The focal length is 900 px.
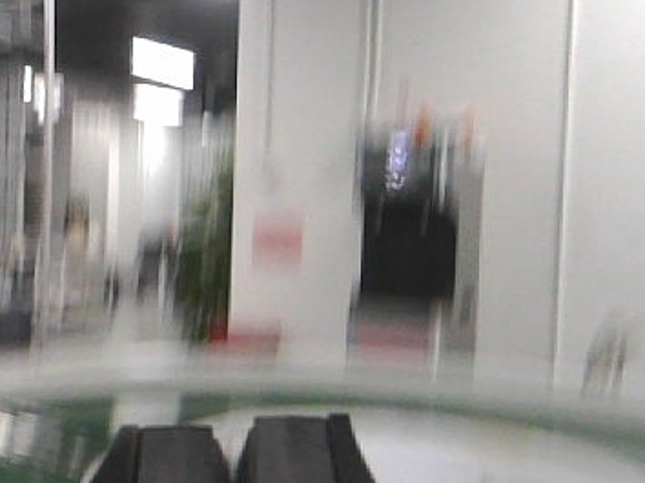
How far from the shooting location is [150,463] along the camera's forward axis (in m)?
0.11

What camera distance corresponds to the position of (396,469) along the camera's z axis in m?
1.16

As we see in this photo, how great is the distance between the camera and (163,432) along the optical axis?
0.375 feet

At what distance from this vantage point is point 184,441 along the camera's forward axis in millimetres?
112
